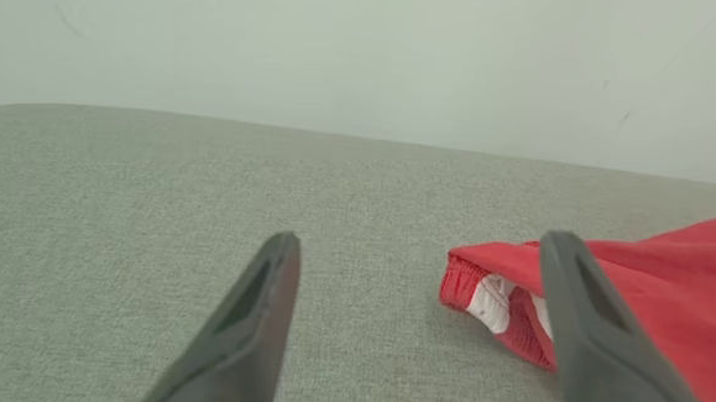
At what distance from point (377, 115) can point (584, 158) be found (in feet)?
0.77

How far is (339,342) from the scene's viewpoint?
25.9 cm

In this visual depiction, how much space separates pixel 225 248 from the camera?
31.3 cm

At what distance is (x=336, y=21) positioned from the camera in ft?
2.02

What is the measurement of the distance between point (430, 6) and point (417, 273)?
1.247 ft

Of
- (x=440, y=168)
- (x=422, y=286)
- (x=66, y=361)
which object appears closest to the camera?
(x=66, y=361)

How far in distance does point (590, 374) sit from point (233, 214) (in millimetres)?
283

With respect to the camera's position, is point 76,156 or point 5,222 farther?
point 76,156

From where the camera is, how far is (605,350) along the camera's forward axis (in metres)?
0.07

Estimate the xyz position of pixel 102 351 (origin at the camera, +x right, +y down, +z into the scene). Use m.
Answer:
(-0.103, 0.061, 0.249)

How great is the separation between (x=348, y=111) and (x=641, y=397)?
1.964ft

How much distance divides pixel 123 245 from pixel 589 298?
0.890ft

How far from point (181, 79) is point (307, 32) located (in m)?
0.14

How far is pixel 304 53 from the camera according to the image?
63.1 cm

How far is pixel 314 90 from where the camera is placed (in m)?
0.65

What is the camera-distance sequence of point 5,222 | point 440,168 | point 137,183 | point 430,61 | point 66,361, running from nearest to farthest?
point 66,361 → point 5,222 → point 137,183 → point 440,168 → point 430,61

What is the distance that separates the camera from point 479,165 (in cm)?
44.3

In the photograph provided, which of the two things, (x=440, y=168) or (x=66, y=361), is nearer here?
(x=66, y=361)

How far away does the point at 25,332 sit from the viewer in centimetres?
25.7

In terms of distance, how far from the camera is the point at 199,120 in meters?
0.48

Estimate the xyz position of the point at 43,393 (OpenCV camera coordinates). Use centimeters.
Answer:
(-11.7, 7.3, 23.1)

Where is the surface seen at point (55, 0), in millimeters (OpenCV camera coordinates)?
(-293, -195, 619)
